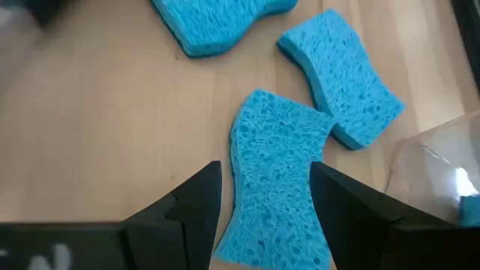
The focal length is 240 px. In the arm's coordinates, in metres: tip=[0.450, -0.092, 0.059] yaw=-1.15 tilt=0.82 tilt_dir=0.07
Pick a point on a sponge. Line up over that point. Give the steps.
Sponge: pixel (320, 44)
Going straight down, the gripper lands at: (237, 190)
Offset right in the picture: about 0.064 m
Offset up in the picture: about 0.116 m
Picture right, in the arm's axes = (cos(yaw), sin(yaw)) = (cos(-1.15), sin(-1.15)) = (0.408, -0.913)
Picture up, in the arm's axes = (-sin(yaw), cos(yaw)) = (0.913, 0.408)
Move = offset right * picture right + offset up * picture up = 0.064 * (0.408, -0.913) + 0.116 * (0.913, 0.408) = (0.132, -0.011) m
New position = tip + move = (0.450, -0.092) + (0.132, -0.011) = (0.582, -0.103) m
Length of the move = sqrt(0.132^2 + (-0.011)^2) = 0.132 m
Lined up before the move (within 0.02 m)? 0.132 >= 0.02, so no
